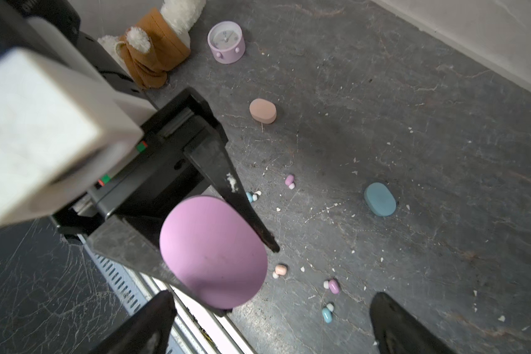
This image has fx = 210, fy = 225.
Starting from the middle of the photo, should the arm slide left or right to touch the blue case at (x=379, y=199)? right
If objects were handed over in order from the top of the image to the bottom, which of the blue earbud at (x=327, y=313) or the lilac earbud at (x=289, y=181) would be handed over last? the blue earbud
